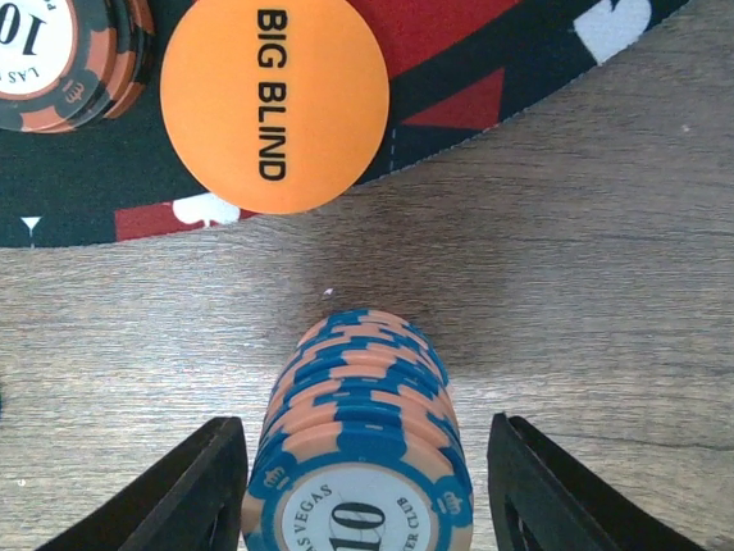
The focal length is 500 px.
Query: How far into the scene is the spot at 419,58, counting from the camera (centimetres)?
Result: around 10.5 centimetres
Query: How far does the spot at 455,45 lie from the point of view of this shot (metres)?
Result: around 0.104 metres
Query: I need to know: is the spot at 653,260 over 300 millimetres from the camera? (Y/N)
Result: N
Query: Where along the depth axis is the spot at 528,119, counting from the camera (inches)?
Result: around 4.4 inches
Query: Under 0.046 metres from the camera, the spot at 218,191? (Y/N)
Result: N
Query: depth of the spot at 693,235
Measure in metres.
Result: around 0.118 metres
